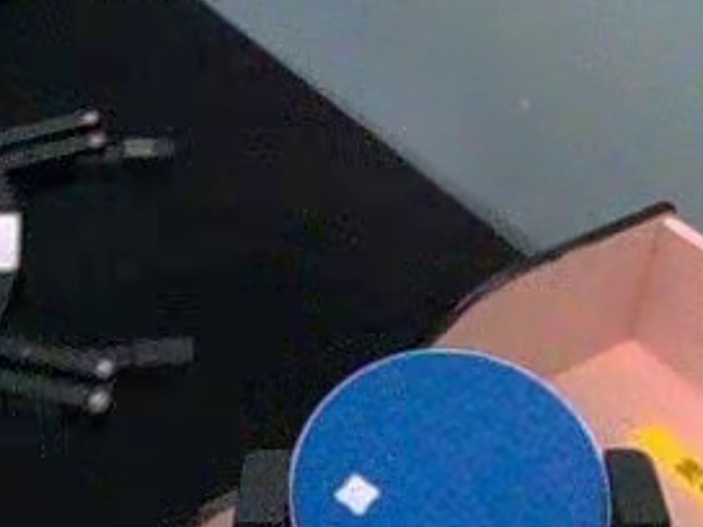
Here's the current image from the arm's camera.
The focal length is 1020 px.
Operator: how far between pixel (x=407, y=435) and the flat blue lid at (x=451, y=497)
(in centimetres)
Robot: 1.1
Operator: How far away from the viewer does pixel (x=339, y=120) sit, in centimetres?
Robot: 64.9
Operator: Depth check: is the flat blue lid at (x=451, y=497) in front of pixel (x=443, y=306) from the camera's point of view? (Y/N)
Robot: Y
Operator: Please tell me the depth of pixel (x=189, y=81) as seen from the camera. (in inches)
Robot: 26.8
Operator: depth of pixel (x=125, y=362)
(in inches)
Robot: 12.1
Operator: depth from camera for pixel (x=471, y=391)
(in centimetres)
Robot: 16.2
